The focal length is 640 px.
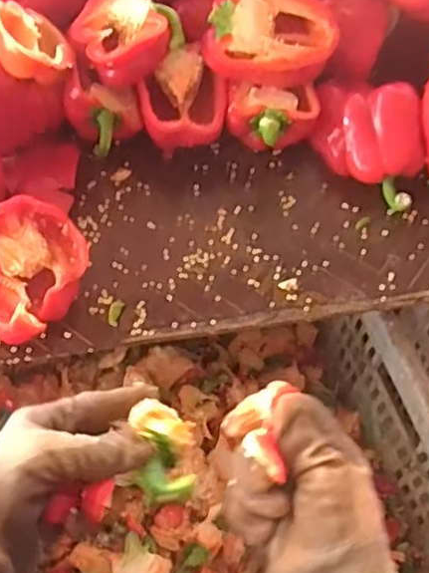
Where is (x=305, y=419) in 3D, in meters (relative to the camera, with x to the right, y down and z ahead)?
(0.051, 0.075, 0.360)

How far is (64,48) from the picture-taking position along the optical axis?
0.548m

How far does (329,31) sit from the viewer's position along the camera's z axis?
22.80 inches

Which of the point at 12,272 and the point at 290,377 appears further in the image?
the point at 290,377

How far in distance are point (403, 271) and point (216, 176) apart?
190 mm

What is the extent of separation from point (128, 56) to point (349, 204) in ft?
0.769

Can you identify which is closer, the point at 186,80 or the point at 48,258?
the point at 48,258

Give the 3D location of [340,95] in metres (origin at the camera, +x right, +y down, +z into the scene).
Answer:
(0.116, -0.176, 0.610)

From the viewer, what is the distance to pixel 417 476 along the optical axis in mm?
639

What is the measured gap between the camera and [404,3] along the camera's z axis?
589 millimetres

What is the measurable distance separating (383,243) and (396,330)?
9.0cm

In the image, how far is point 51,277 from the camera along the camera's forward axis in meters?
0.522

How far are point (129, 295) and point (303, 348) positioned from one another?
30.7 centimetres

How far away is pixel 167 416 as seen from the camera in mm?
403

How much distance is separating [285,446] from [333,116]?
1.176 feet

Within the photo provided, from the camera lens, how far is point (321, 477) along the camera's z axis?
1.109ft

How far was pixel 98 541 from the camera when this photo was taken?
0.590 meters

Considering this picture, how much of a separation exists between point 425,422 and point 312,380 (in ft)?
0.653

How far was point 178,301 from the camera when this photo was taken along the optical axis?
545 mm

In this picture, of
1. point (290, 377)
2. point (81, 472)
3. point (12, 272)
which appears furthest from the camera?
point (290, 377)

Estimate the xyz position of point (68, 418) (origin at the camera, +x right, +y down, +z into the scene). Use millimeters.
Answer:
(-92, 83, 394)

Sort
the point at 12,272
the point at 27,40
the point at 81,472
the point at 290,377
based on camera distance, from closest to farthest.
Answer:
the point at 81,472 < the point at 12,272 < the point at 27,40 < the point at 290,377

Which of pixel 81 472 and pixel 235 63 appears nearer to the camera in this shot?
pixel 81 472
